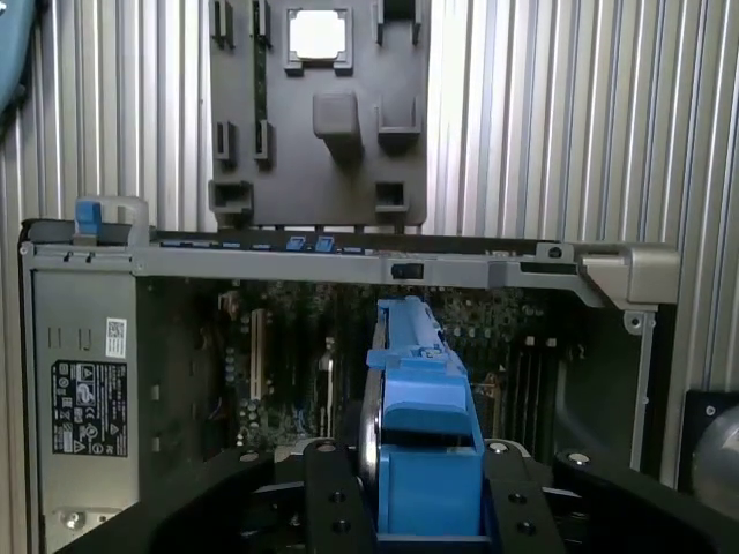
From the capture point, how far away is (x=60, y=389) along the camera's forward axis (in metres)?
0.29

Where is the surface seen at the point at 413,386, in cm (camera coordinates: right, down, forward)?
(1.0, 2.5, 10.9)

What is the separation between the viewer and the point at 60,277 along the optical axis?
28.7 centimetres

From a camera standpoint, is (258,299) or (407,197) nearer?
(407,197)

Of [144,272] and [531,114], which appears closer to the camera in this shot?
[144,272]

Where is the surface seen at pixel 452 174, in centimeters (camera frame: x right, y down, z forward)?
(7.9, -10.4, 44.1)

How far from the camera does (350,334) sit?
433mm

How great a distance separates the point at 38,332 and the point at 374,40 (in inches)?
14.27

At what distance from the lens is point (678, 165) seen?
0.44m

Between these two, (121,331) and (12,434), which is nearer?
(121,331)

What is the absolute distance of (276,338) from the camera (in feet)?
1.43

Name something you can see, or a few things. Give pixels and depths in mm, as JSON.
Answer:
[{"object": "disk", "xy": [422, 428], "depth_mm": 105}]

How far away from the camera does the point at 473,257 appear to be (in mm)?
305

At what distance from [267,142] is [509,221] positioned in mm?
242

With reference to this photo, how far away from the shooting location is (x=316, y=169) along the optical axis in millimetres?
439

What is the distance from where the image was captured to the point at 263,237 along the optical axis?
435mm

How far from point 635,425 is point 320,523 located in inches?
11.07

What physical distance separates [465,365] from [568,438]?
0.367 ft
